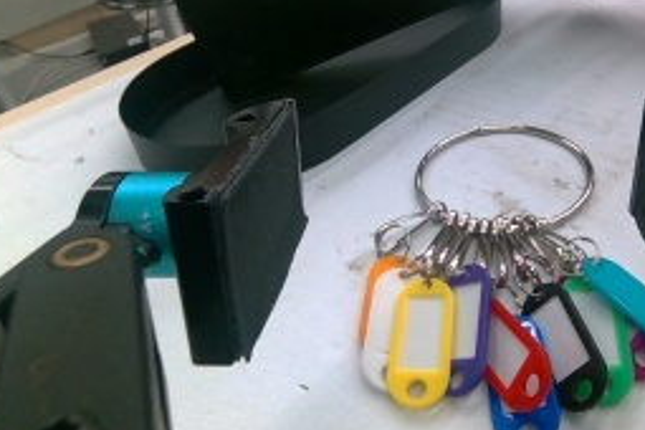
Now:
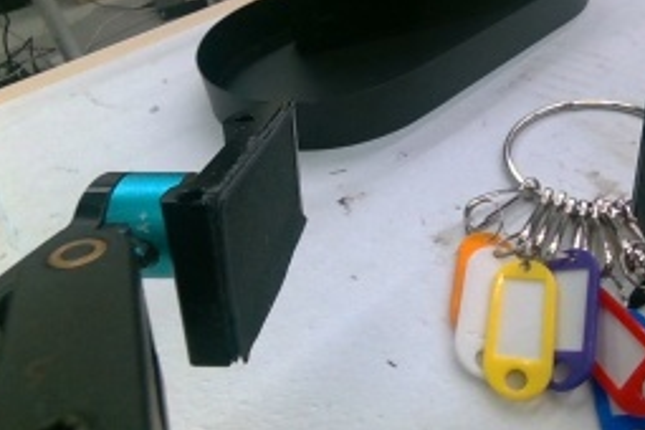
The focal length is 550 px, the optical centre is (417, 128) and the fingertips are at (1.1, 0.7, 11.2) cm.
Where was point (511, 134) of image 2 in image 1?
[424, 162]
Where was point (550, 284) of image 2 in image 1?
[449, 299]
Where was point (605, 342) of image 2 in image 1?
[496, 347]
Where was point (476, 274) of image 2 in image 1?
[383, 295]
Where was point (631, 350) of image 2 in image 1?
[516, 352]
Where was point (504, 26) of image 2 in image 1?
[416, 60]
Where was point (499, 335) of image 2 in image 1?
[402, 350]
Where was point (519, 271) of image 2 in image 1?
[422, 289]
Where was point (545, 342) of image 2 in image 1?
[443, 353]
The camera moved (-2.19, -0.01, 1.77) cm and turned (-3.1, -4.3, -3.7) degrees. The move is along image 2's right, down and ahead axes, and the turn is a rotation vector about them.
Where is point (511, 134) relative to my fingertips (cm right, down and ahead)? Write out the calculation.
Same point in image 1: (424, 162)
Lens distortion: small
Without the rotation = (424, 162) rotated by (3.1, 4.3, 3.7) degrees = (464, 134)
Disparity in x = 464 - 511 = -47 px
Pixels from centre = 464 - 417 = 47 px
Depth = (focal length · move right - pixels from centre · move ahead) / disparity = (550 · (-2.19) - 47 · 1.77) / (-47) = (-1204.5 - 83.19) / (-47) = -1287.69 / (-47) = 27.4 cm
Right of the camera = (x - centre x) · depth / focal length = (511 - 417) · 27.4 / 550 = 4.7 cm
Down from the camera = (y - centre y) · depth / focal length = (134 - 128) · 27.4 / 550 = 0.3 cm
From the fingertips = (right, down, depth) - fingertips = (4.7, 0.3, 27.4) - (1.1, 0.7, 11.2) = (3.6, -0.4, 16.2) cm
Between the fingers? no
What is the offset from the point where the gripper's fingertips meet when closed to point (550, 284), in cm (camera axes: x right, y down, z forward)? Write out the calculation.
Same point in image 1: (449, 299)
Lens distortion: small
Without the rotation = (449, 299) rotated by (3.1, 4.3, 3.7) degrees = (480, 271)
Disparity in x = 480 - 550 = -70 px
Pixels from centre = 480 - 417 = 63 px
Depth = (focal length · move right - pixels from centre · move ahead) / disparity = (550 · (-2.19) - 63 · 1.77) / (-70) = (-1204.5 - 111.51) / (-70) = -1316.01 / (-70) = 18.8 cm
Right of the camera = (x - centre x) · depth / focal length = (550 - 417) · 18.8 / 550 = 4.5 cm
Down from the camera = (y - centre y) · depth / focal length = (284 - 128) · 18.8 / 550 = 5.3 cm
From the fingertips = (right, down, depth) - fingertips = (4.5, 5.3, 18.8) - (1.1, 0.7, 11.2) = (3.4, 4.6, 7.6) cm
Between the fingers? no
